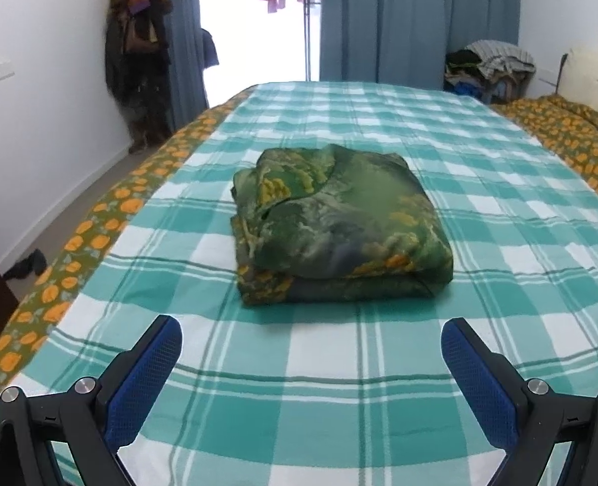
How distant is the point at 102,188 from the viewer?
1.92 meters

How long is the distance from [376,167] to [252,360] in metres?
0.33

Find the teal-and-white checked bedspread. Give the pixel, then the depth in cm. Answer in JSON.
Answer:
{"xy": [362, 401], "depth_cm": 28.9}

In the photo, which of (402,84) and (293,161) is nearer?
(293,161)

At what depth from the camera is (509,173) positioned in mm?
715

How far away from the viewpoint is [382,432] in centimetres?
25.8

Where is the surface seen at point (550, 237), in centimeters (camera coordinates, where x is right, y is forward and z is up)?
(51.4, 48.2, 0.8)

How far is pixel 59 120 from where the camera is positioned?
1.48m

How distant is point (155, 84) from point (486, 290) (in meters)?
2.50

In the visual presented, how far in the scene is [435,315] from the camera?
36.3cm

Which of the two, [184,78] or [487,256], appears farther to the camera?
[184,78]

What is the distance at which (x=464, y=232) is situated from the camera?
0.51 m

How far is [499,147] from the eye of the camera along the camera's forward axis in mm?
883

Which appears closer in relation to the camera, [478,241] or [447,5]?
[478,241]

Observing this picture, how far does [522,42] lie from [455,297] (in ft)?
9.52

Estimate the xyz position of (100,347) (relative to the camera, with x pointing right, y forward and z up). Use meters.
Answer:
(-0.270, 0.344, -0.144)

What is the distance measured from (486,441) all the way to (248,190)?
449mm

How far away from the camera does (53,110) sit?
1397 mm
